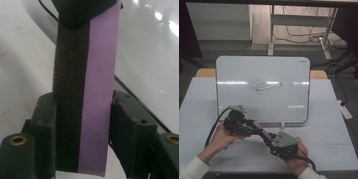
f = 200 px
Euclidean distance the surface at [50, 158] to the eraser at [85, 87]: 1.4 inches.
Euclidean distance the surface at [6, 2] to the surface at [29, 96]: 7.2 inches.
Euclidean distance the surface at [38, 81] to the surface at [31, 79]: 0.3 inches.
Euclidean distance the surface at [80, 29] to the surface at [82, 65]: 0.7 inches.
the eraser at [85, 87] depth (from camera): 3.7 inches.
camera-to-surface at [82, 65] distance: 3.7 inches.
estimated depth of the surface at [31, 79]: 8.3 inches.
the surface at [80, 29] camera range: 3.6 inches.
